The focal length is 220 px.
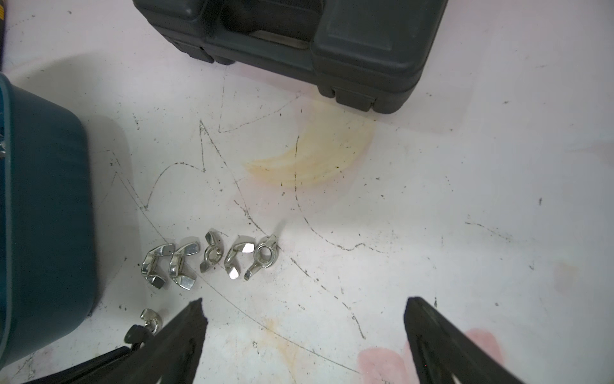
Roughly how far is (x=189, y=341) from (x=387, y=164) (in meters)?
0.167

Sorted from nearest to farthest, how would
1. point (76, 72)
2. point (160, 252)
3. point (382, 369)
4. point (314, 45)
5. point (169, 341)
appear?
1. point (169, 341)
2. point (314, 45)
3. point (382, 369)
4. point (160, 252)
5. point (76, 72)

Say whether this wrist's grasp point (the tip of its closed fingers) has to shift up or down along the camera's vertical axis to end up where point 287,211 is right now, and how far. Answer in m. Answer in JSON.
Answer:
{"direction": "up", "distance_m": 0.031}

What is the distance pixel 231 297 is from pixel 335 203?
0.396 feet

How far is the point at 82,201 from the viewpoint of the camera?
21.6 centimetres

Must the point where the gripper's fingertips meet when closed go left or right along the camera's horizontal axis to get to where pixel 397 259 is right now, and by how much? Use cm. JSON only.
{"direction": "right", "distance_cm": 7.3}

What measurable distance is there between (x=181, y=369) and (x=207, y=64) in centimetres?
23.8

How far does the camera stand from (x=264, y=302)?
0.185m

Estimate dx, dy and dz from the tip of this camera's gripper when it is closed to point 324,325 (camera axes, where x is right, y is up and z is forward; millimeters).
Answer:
(16, -53, 79)

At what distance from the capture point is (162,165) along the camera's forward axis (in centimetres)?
21.9

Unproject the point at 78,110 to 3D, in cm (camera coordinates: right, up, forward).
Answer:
(-26.2, 8.3, 24.9)

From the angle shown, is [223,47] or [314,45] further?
[223,47]

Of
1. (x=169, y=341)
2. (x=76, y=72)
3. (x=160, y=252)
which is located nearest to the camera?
(x=169, y=341)

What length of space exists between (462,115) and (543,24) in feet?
0.298

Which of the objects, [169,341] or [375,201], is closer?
[169,341]

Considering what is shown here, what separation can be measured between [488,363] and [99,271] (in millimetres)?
308

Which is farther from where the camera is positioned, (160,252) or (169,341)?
(160,252)

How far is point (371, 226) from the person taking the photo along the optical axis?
0.176 metres

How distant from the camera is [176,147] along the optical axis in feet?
0.719

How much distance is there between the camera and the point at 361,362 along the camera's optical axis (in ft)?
0.545

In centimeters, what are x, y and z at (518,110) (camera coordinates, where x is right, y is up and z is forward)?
(16.6, 5.6, 16.6)

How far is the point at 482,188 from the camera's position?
16.5 centimetres

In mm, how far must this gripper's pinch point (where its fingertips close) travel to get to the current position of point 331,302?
91

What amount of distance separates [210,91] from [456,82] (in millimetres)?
225

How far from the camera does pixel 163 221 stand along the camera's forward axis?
21.2 cm

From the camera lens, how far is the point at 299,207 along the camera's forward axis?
0.189 metres

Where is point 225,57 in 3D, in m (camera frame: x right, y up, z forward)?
(-0.068, 0.106, 0.189)
